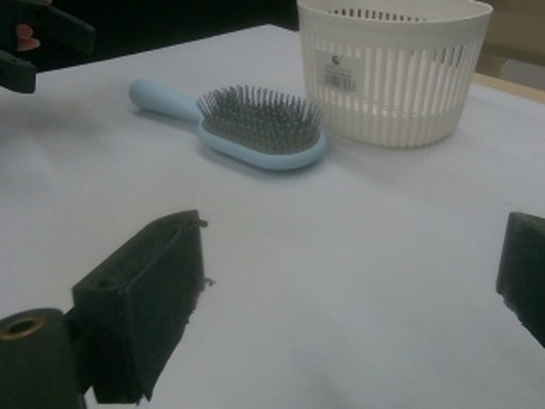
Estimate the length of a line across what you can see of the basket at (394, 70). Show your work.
Actual size: about 14.1 cm
Edge pixels: (304, 74), (472, 74)
Size in pixels = 472 - 304 = 168 px
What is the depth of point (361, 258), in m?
0.222
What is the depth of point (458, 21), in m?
0.262
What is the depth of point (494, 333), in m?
0.183
